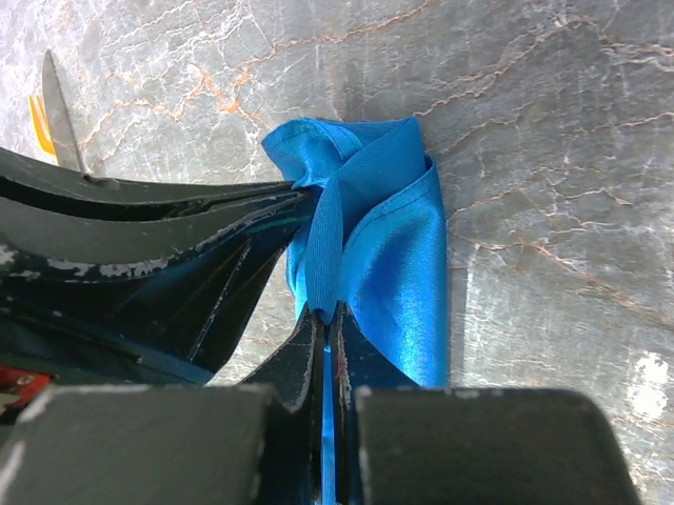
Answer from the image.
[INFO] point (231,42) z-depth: 20 centimeters
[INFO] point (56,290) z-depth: 8 centimeters
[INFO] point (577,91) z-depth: 13 centimeters
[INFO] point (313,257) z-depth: 13 centimeters
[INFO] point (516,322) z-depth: 16 centimeters
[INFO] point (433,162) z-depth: 16 centimeters
